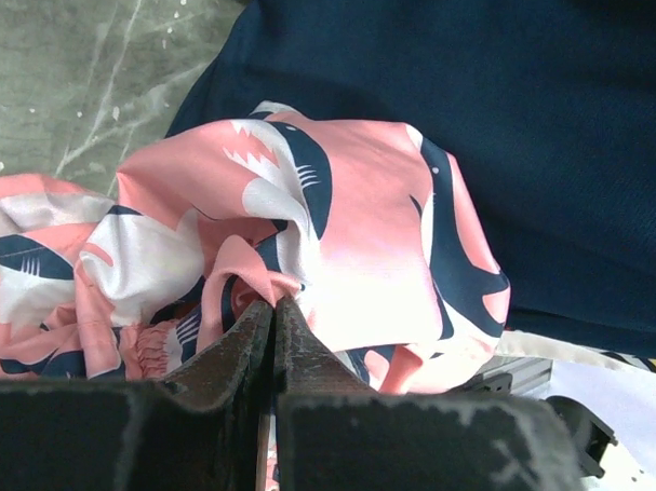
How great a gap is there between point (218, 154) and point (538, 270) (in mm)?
178

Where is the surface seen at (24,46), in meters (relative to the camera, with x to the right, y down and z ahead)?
(-0.150, -0.098, 0.218)

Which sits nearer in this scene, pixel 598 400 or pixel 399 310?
pixel 399 310

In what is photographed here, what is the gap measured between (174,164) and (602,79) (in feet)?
0.587

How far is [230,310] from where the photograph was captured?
0.144m

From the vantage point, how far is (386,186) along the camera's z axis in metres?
0.182

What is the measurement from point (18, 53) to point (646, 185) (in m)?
0.290

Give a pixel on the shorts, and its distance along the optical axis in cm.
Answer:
(358, 232), 16.3 cm

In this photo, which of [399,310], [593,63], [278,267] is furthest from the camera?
[593,63]

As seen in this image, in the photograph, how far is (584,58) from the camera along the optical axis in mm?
206

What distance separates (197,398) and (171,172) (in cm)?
11.6

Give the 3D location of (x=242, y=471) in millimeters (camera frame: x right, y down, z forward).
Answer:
(-13, 35, 71)

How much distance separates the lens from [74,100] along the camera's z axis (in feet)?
0.781

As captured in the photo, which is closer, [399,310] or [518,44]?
[399,310]

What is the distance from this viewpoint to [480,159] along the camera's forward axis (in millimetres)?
235

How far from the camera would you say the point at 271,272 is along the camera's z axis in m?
0.142

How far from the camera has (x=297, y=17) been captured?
0.245 metres

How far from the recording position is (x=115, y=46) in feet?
0.817
